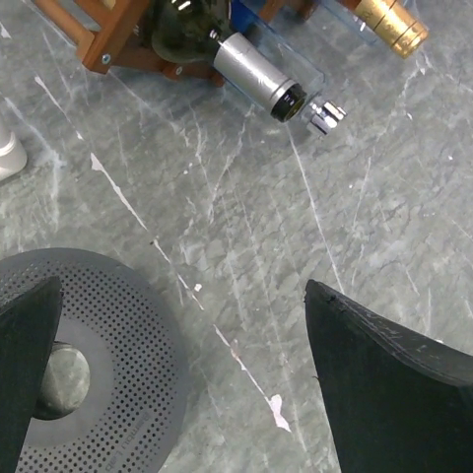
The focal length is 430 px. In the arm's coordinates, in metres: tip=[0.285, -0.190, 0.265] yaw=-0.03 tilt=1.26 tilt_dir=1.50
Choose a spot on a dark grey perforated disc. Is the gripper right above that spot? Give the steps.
Dark grey perforated disc: at (117, 434)
Where the gripper would land: (161, 351)
Error right in the image ~ -0.028 m
Error up in the image ~ -0.057 m
Image right, in the arm's axes = (cos(yaw), sin(yaw)) = (cos(-0.03), sin(-0.03)) = (1.000, -0.030)
Image up, in the arm's axes = (-sin(yaw), cos(yaw)) = (0.030, 1.000)
Move = error right * image right + error up * image up = -0.028 * (1.000, -0.030) + (-0.057) * (0.030, 1.000) = (-0.030, -0.056) m
Target = tip + move = (0.285, -0.190) + (-0.030, -0.056) = (0.255, -0.246) m
Distance to move = sqrt((-0.030)**2 + (-0.056)**2) = 0.064 m
Lined up (within 0.02 m)? 0.064 >= 0.02, so no
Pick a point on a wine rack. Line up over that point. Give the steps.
Wine rack: at (108, 48)
Where the gripper would land: (161, 351)
Error right in the image ~ -0.047 m
Error up in the image ~ 0.189 m
Image right, in the arm's axes = (cos(yaw), sin(yaw)) = (cos(-0.03), sin(-0.03)) = (1.000, -0.030)
Image up, in the arm's axes = (-sin(yaw), cos(yaw)) = (0.030, 1.000)
Move = error right * image right + error up * image up = -0.047 * (1.000, -0.030) + 0.189 * (0.030, 1.000) = (-0.041, 0.190) m
Target = tip + move = (0.285, -0.190) + (-0.041, 0.190) = (0.244, 0.000) m
Distance to move = sqrt((-0.041)**2 + 0.190**2) = 0.194 m
Already lined up (within 0.02 m)? 0.194 >= 0.02, so no
